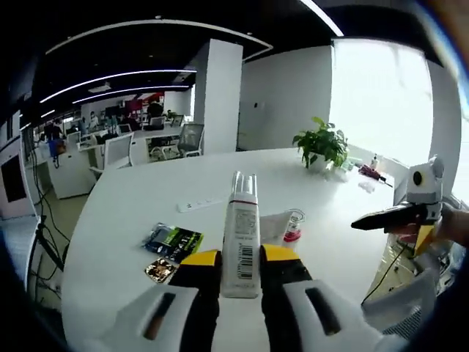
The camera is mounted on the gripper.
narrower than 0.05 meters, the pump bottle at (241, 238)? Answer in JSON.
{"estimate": true}
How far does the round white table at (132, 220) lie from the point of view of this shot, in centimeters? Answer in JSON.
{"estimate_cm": 42}
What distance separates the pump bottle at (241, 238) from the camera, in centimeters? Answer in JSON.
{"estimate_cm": 11}
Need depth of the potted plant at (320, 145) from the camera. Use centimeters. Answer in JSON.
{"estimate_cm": 85}
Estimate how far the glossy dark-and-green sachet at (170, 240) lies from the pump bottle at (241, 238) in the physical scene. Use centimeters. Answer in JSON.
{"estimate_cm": 35}
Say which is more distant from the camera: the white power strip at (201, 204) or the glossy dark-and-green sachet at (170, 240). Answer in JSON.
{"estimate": "white power strip"}
